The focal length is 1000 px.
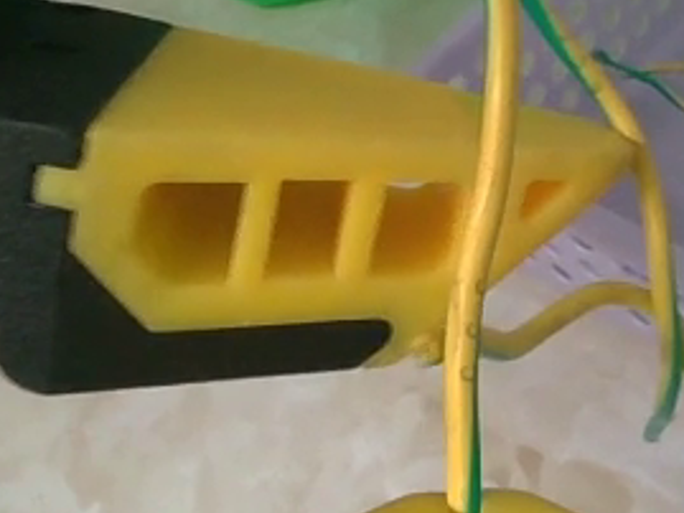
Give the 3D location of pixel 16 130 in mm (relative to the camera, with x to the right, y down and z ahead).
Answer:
(-27, -11, 87)

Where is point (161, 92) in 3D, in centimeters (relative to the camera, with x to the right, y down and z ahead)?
(-1.8, -1.7, 10.3)

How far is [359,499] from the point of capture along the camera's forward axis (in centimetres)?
31.6

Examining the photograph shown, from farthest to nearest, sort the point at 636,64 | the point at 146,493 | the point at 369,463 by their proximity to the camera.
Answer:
the point at 636,64 → the point at 146,493 → the point at 369,463

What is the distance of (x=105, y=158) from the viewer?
0.294ft

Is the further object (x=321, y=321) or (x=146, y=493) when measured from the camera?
(x=146, y=493)

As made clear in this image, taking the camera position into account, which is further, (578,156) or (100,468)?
(100,468)

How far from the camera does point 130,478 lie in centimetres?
35.0

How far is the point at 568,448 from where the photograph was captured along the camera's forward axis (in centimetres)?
30.2

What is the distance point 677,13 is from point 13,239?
0.337m

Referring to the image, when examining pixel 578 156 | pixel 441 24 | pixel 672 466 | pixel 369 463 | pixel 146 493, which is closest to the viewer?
pixel 578 156

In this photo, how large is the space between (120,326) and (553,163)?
0.048m

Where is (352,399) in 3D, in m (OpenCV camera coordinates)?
(0.004, 0.047, 0.337)

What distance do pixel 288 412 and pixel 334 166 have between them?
253mm

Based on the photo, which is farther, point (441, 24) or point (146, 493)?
point (441, 24)

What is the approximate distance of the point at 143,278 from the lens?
96 mm

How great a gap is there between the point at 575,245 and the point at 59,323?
0.675ft

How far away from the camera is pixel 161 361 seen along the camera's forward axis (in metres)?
0.101

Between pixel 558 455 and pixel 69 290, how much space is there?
0.233 meters

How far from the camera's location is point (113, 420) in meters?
0.366

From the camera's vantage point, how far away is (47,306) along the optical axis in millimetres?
93

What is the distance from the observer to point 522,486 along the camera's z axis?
0.300 meters
